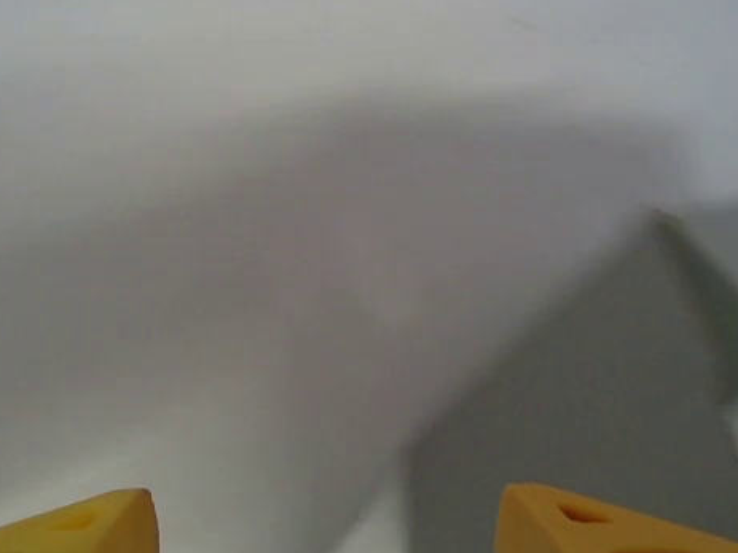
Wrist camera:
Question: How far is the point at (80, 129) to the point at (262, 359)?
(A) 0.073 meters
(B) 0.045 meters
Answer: A

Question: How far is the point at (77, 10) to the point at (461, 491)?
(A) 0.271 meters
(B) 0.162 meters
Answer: B

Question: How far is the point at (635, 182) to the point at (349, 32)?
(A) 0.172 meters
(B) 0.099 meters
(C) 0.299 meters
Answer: A

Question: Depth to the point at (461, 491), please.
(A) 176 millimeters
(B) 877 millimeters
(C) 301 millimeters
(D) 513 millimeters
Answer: A

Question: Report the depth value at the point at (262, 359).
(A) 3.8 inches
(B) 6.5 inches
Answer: B

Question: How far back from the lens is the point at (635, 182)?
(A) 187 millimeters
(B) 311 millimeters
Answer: B

